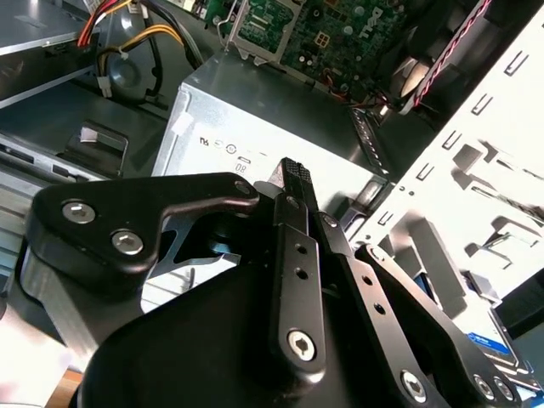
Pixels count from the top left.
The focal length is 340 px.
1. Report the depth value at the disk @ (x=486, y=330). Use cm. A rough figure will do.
37
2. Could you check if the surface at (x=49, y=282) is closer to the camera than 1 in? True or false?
False.
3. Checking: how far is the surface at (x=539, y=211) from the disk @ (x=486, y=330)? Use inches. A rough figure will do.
6
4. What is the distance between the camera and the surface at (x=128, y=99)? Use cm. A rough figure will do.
34
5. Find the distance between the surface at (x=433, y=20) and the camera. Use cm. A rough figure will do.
20
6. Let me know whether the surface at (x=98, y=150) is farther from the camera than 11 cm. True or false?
True.
